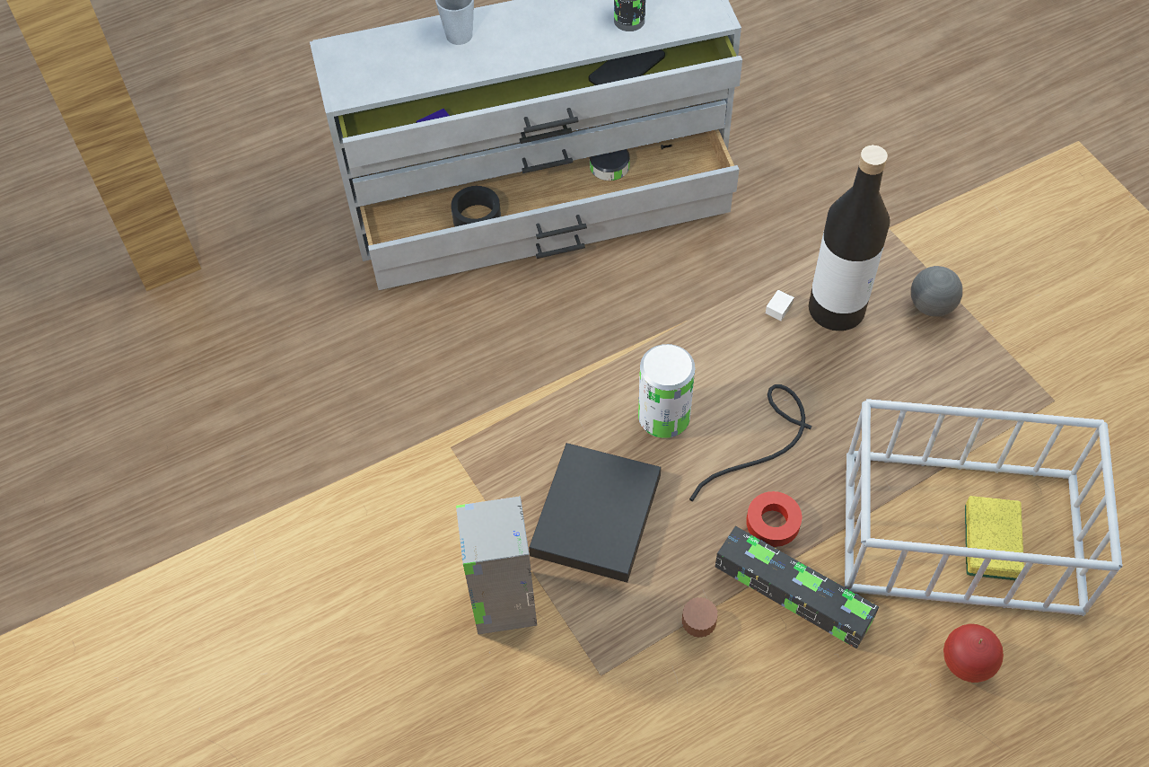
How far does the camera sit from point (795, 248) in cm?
287.3

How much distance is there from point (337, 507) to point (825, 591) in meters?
0.597

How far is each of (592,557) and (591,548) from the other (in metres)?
0.012

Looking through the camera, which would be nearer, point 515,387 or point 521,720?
point 521,720

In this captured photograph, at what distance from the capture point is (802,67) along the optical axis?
10.357ft

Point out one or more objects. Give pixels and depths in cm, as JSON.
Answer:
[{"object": "bottle", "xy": [851, 248], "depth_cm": 164.9}]

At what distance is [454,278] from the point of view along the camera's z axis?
2848mm

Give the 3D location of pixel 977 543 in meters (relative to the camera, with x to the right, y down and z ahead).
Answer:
(0.475, 0.189, 1.598)

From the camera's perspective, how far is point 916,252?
186.3 cm

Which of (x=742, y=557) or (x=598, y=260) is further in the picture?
(x=598, y=260)

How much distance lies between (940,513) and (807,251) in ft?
4.247

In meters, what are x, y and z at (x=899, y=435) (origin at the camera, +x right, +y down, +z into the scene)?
(0.410, 0.065, 1.708)

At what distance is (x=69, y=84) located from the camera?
2.359 m

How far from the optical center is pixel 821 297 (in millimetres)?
1756

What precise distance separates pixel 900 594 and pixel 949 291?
0.416 meters

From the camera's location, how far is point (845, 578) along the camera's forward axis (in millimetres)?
1596

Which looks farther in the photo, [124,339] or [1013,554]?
[124,339]

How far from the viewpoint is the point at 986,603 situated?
61.97 inches
